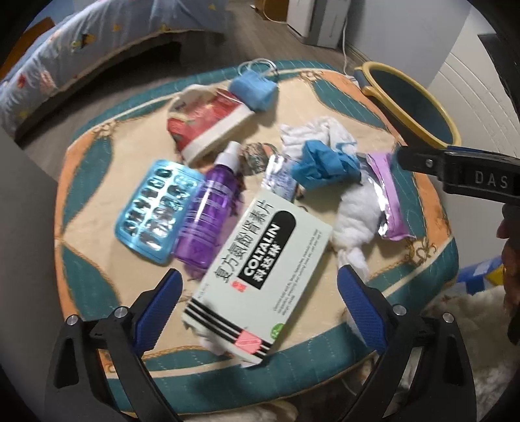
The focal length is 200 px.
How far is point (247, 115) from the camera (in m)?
0.208
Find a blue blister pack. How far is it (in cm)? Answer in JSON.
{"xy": [149, 224], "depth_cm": 16.4}
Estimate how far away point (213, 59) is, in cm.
69.0
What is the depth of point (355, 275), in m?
0.094
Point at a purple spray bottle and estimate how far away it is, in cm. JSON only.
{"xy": [206, 216], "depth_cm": 15.5}
